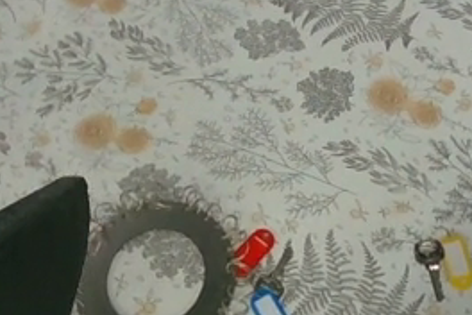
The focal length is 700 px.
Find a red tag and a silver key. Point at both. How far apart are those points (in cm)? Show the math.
Red tag: at (254, 249), depth ≈ 60.9 cm
Silver key: at (429, 249), depth ≈ 60.3 cm
Difference in the image plane ≈ 15.1 cm
Depth difference = 60.9 - 60.3 = 0.6 cm
Distance = sqrt(difference in the image plane^2 + depth difference^2) = sqrt(15.1^2 + 0.6^2) = 15.1 cm
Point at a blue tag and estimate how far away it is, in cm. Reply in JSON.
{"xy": [267, 306], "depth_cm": 58.5}
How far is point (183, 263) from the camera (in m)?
0.610
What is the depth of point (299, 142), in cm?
66.8
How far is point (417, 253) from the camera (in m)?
0.603
